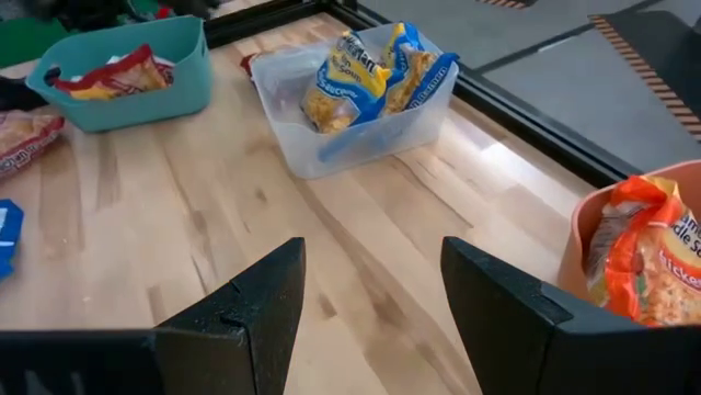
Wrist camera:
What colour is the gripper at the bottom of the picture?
The gripper is black.

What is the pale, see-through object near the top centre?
It is a plastic bin with noodle packets in it.

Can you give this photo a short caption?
Snack packets sorted into bins

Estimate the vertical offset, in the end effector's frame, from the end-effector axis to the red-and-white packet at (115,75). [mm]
That's 42 mm up, gripper frame.

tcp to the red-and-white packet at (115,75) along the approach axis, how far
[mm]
Approximately 323 mm.

